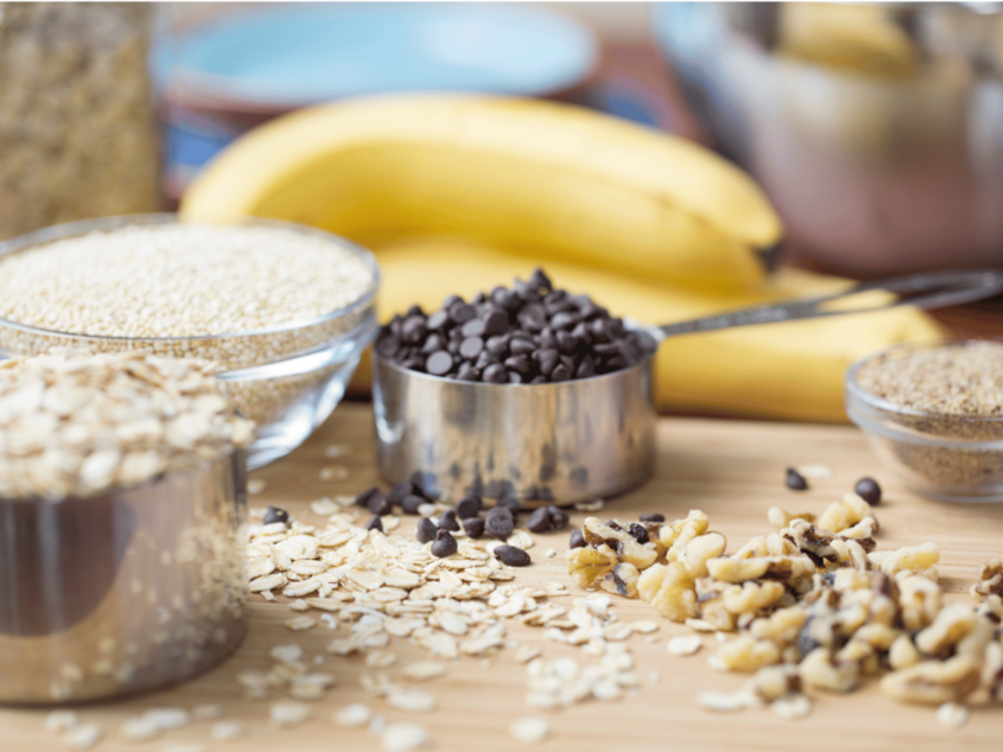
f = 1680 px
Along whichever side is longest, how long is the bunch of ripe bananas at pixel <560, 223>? 201 mm
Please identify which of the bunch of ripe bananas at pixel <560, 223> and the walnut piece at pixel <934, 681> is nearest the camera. the walnut piece
